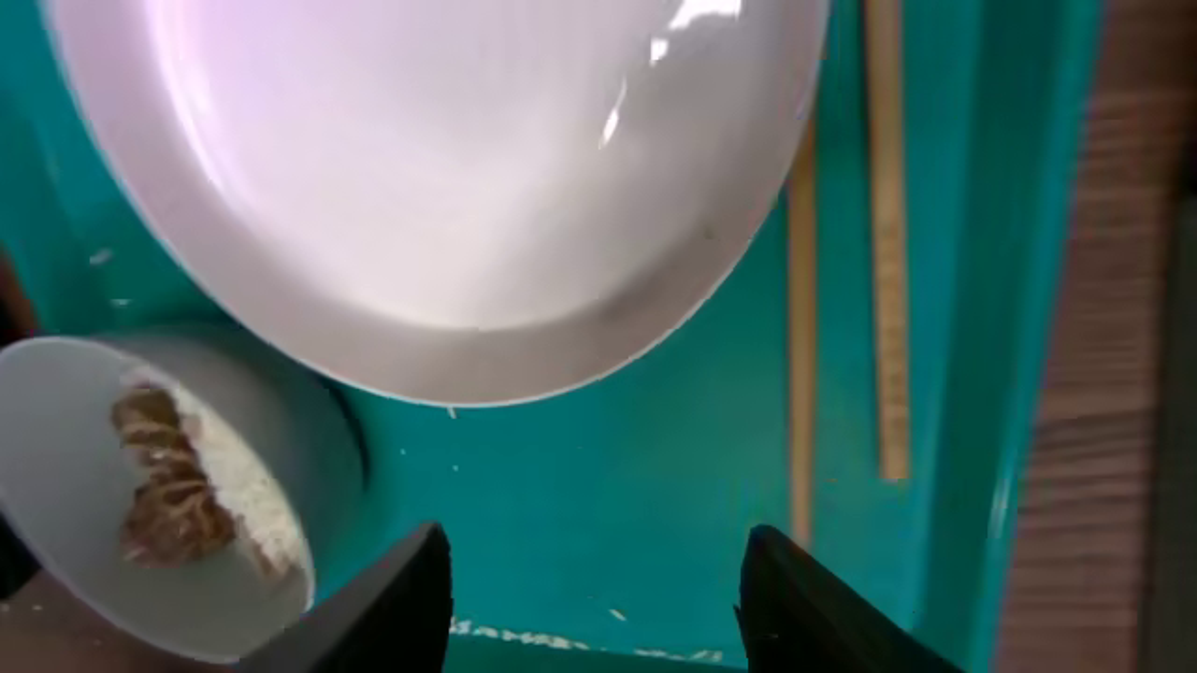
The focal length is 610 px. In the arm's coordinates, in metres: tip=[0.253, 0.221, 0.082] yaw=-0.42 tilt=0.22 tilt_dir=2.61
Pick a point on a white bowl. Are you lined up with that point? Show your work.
White bowl: pixel (455, 184)
Going straight down, the gripper lands at: (660, 340)
Error right in the image ≈ -0.057 m
Error up in the image ≈ 0.042 m
Image right, in the arm's axes = (cos(yaw), sin(yaw)) = (cos(-0.42), sin(-0.42)) = (0.913, -0.408)
Image up, in the arm's axes = (-sin(yaw), cos(yaw)) = (0.408, 0.913)
Move = error right × image right + error up × image up = -0.057 × (0.913, -0.408) + 0.042 × (0.408, 0.913) = (-0.035, 0.062) m
Target = tip + move = (0.253, 0.221) + (-0.035, 0.062) = (0.218, 0.283) m
Length of the move = √((-0.035)² + 0.062²) = 0.071 m
Lined up (within 0.02 m)? 0.071 ≥ 0.02, so no
